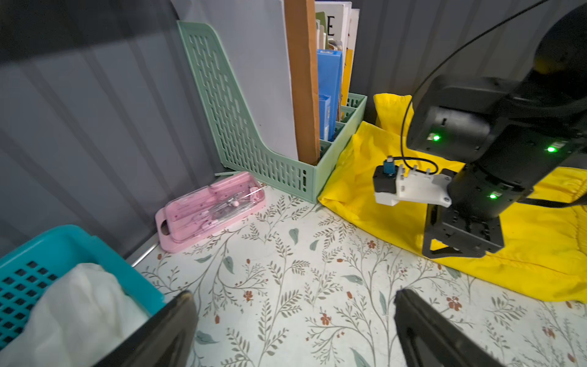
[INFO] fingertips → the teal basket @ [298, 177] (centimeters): 29.9
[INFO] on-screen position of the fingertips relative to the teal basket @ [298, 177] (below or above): below
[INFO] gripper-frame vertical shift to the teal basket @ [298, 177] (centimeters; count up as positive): -8.0
